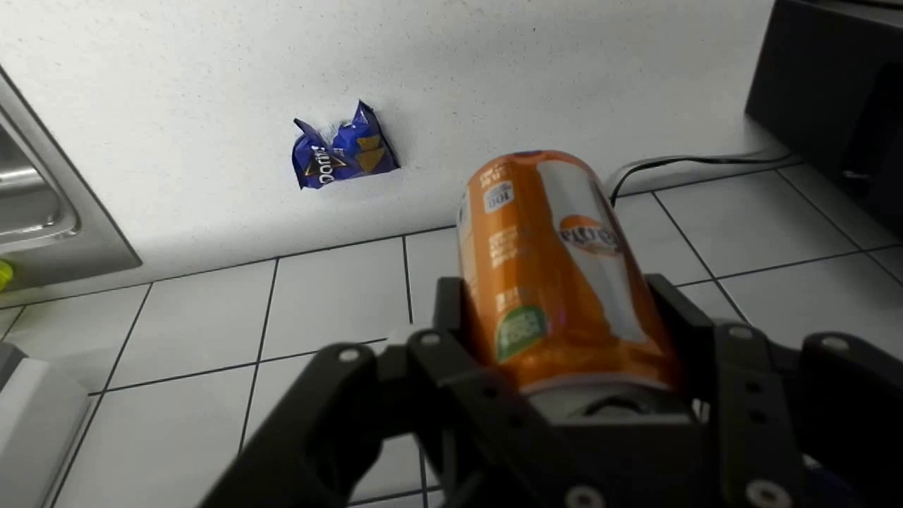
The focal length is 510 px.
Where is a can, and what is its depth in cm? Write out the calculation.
Position in the image: (557, 268)
Edges: (465, 289), (635, 261)
Apparent span = sqrt((635 - 465)**2 + (289 - 261)**2) = 172 px
Real span ~ 4.9 cm
Depth = focal length * real span / apparent span = 510 * 4.9 / 172 = 14.5 cm
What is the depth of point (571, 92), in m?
0.698
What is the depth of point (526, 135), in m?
0.732
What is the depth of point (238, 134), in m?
0.674
